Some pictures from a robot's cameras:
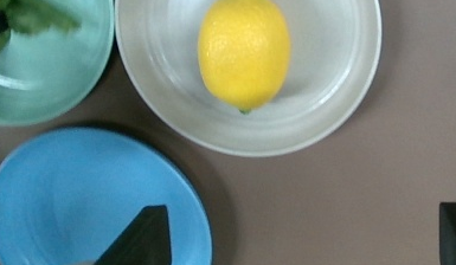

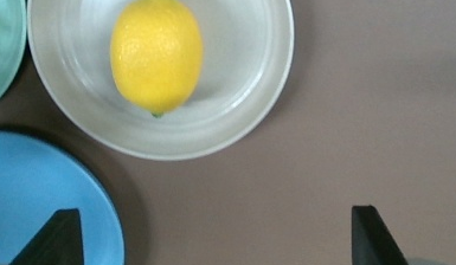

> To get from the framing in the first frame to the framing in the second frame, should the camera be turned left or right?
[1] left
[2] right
[2]
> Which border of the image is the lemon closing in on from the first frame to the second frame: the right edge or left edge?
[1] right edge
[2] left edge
[2]
